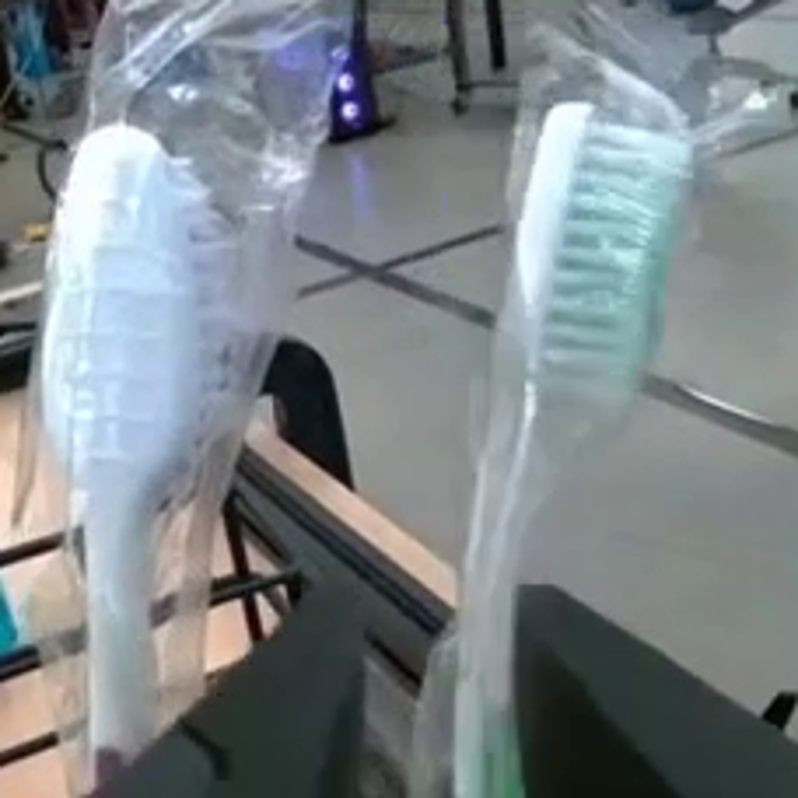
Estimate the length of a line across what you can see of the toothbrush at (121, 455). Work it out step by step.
Actual size ≈ 1.2 cm
Edge pixels: (57, 455), (190, 455)
Apparent size = 190 - 57 = 133 px
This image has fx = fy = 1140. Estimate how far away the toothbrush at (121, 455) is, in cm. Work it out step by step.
Distance = focal length · actual size / apparent size = 1140 · 1.2 / 133 = 10.3 cm
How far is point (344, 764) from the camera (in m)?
0.079
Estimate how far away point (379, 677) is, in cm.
32.8
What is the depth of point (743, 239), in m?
3.091
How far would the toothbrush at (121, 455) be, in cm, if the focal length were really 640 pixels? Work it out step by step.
Distance = focal length · actual size / apparent size = 640 · 1.2 / 133 = 5.8 cm
